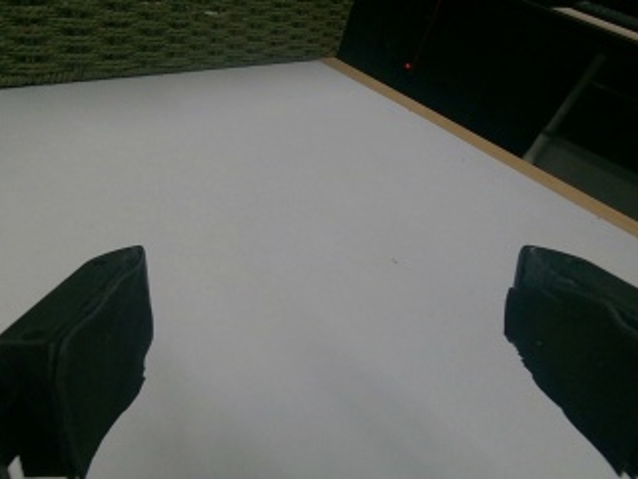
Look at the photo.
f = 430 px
Q: What's the distance to point 216,62 from the camera position? Roughly is fine. Spell it out.
A: Thirty-nine centimetres.
Q: Is the distance from the camera to point 84,40 greater than the distance to point 631,358? (yes/no)
A: Yes.
Q: depth of the basket seen at 138,34
Roughly is fine. Spell it out.
A: Thirty-two centimetres.
Q: Need depth of point 581,412 from the camera. Roughly is fine. Spell it out.
A: Eight centimetres.
Q: Estimate depth: point 535,86. Roughly is fine. Spell it out.
A: One hundred fifty-two centimetres.
Q: Where along the depth axis is point 573,100, counting from the camera? Roughly is fine. Spell it out.
A: One hundred forty-six centimetres.
Q: How far does point 563,112 lie from the point of view of this shot? Roughly is fine. Spell it out.
A: One hundred forty-eight centimetres.
